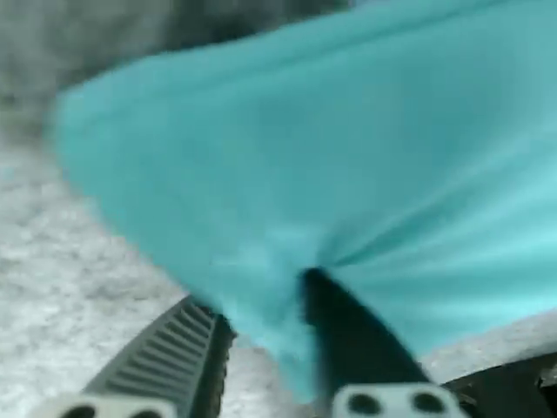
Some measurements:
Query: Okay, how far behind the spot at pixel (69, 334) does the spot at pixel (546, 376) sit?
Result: Approx. 11.1 cm.
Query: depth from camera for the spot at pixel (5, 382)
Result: Approx. 15.6 cm.
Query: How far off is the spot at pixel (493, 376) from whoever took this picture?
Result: Approx. 24.1 cm.
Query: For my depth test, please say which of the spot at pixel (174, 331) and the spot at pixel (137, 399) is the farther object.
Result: The spot at pixel (174, 331).
